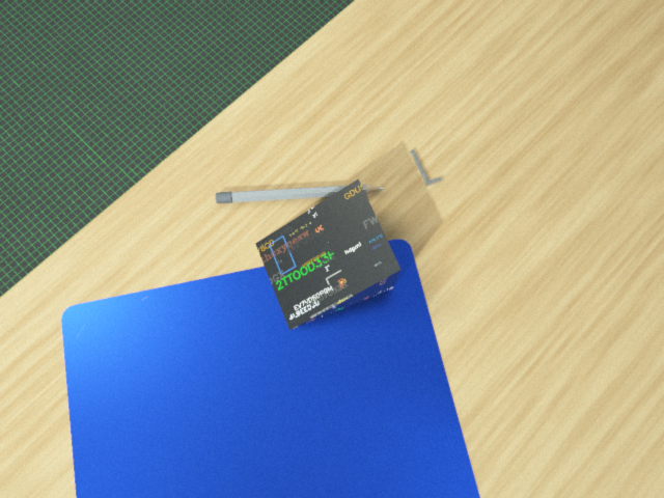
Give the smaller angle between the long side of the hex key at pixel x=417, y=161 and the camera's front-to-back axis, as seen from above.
24°
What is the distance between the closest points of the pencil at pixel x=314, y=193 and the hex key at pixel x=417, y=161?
3 centimeters
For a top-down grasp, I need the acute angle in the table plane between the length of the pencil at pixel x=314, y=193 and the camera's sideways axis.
4°
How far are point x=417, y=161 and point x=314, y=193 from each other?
9 centimeters
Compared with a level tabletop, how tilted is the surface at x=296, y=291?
31°
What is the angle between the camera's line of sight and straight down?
18°
